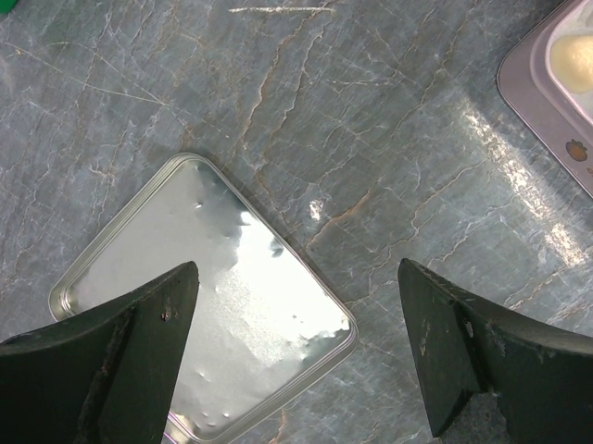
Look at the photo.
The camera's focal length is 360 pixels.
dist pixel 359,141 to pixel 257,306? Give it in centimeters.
13.8 centimeters
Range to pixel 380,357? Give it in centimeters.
26.3 centimeters
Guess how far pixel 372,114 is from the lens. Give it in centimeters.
23.1 centimeters
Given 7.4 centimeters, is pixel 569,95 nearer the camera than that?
no
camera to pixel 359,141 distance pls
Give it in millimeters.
236 millimeters
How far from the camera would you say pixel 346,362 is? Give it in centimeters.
26.8 centimeters
